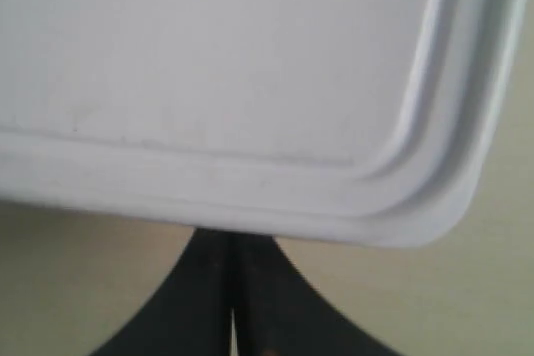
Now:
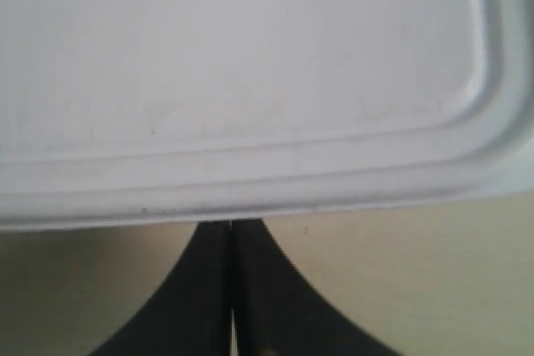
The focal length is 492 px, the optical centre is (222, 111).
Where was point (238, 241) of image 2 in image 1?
on the gripper
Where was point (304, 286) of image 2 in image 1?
on the gripper
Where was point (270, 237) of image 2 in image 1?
on the gripper
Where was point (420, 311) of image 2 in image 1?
out of view
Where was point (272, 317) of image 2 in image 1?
on the gripper
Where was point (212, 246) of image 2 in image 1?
on the gripper
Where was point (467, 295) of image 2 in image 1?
out of view
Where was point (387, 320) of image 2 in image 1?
out of view
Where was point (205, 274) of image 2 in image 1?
on the gripper
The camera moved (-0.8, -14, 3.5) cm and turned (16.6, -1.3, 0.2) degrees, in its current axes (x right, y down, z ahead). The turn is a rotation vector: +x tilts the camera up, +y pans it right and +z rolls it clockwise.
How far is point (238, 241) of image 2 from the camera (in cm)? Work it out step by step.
Match in image 1: it moves with the camera, so can't triangulate
Estimated depth ≈ 10.0 cm
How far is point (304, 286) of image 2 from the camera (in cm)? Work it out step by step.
Match in image 1: it moves with the camera, so can't triangulate
Estimated depth ≈ 8.3 cm
